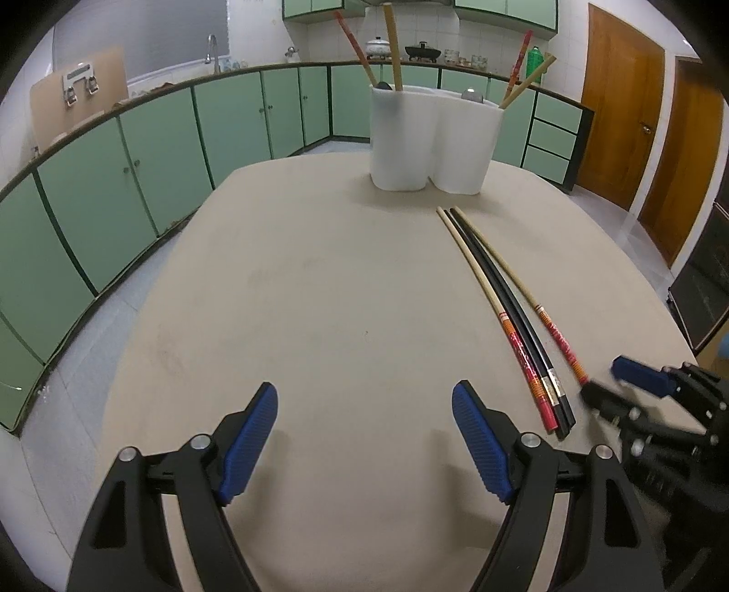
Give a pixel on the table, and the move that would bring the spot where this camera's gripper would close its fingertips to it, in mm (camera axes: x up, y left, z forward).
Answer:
[319,296], offset (44, 31, 60)

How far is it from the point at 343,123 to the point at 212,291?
245.1 centimetres

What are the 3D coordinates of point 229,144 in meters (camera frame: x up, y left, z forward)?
(0.941, 0.766, 1.245)

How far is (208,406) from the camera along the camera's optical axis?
5.29 inches

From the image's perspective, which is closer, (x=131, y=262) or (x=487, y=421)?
(x=487, y=421)

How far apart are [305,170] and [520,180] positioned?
1.098 ft

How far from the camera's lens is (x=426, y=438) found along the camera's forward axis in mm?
127

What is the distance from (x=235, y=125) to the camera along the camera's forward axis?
1.216 meters

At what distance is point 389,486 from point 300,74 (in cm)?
226.9

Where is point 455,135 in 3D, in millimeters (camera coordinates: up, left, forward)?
(189, -99, 249)

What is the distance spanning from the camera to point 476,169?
28.1 cm

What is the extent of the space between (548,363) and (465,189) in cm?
23.7

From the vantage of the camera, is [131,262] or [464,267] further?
[131,262]

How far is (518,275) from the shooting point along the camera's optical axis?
0.210 meters

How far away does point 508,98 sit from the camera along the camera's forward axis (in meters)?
0.205

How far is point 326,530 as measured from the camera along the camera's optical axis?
0.096 meters

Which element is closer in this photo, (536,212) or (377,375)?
(377,375)

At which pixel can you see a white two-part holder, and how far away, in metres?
(433, 141), 0.258 metres

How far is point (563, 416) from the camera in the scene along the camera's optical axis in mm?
125
